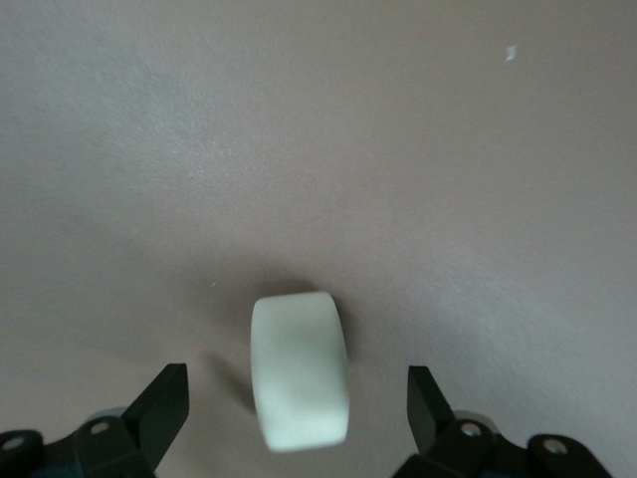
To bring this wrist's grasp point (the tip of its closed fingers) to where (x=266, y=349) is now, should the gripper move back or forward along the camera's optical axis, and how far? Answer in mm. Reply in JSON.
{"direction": "back", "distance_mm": 22}

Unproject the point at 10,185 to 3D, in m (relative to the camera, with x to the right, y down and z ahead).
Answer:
(-0.129, -0.024, 0.158)

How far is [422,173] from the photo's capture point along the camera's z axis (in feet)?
0.581

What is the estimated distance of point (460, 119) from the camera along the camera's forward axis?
0.177m

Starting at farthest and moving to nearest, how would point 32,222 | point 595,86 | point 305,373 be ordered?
point 595,86
point 32,222
point 305,373

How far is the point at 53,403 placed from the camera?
166mm

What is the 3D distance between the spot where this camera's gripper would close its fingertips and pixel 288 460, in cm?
4.3

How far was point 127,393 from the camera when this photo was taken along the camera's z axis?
17.0 centimetres

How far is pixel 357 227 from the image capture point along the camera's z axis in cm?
17.6

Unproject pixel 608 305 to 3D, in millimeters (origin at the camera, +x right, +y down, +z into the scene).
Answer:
(145, 31, 192)

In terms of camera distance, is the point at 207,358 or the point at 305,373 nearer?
the point at 305,373

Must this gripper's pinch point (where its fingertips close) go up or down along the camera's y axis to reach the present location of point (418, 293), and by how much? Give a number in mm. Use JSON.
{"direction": "up", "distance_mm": 39}

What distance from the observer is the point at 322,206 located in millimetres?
173

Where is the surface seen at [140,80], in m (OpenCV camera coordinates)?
(-0.076, -0.069, 0.161)

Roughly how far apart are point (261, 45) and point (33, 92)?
0.313 feet

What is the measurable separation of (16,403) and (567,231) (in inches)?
10.37

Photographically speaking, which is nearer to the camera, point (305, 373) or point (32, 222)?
point (305, 373)

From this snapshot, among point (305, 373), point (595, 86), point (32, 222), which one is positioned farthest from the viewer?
point (595, 86)

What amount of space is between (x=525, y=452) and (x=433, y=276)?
0.295ft

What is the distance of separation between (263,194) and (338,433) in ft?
0.334

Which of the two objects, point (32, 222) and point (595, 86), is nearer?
point (32, 222)

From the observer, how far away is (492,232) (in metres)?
0.183

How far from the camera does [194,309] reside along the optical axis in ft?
0.558

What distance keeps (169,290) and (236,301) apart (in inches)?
1.15

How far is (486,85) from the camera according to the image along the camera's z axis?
0.582ft

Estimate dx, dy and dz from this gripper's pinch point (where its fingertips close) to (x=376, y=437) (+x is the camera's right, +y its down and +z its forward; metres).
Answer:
(0.037, 0.031, 0.020)
